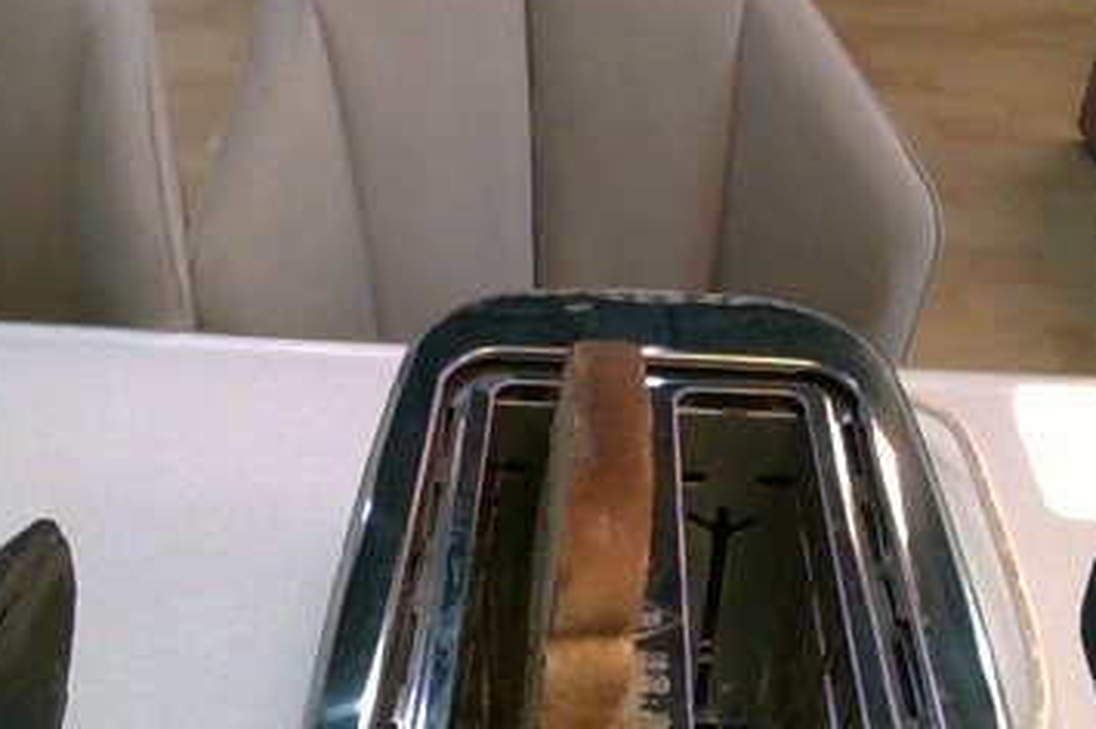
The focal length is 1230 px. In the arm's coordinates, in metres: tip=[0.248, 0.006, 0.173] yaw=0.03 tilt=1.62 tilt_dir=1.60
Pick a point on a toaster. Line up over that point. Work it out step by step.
Toaster: pixel (677, 637)
Going straight down, the gripper lands: below the picture
Gap right in the picture: about 0.034 m
Gap up in the picture: about 0.139 m
Picture right, in the arm's axes = (cos(yaw), sin(yaw)) = (cos(0.03), sin(0.03)) = (1.000, 0.030)
Picture up, in the arm's axes = (-sin(yaw), cos(yaw)) = (-0.030, 1.000)
Move = gap right * picture right + gap up * picture up = 0.034 * (1.000, 0.030) + 0.139 * (-0.030, 1.000) = (0.030, 0.140) m
New position = tip + move = (0.248, 0.006) + (0.030, 0.140) = (0.278, 0.146) m
Length of the move = sqrt(0.030^2 + 0.140^2) = 0.143 m
Lined up before the move (within 0.02 m)? 0.143 >= 0.02, so no
